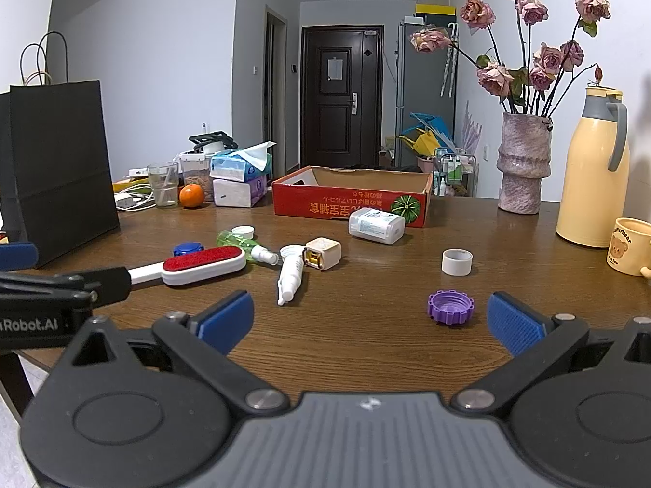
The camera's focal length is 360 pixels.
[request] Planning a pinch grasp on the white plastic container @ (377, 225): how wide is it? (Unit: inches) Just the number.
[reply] 2.3
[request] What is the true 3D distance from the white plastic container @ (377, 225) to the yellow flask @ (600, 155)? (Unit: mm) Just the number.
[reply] 443
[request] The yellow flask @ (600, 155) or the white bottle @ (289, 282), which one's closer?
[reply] white bottle
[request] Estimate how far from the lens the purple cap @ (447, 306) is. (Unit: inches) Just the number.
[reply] 15.8
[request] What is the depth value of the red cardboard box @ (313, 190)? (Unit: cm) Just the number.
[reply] 73.6
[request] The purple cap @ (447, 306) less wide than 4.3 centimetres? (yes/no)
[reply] No
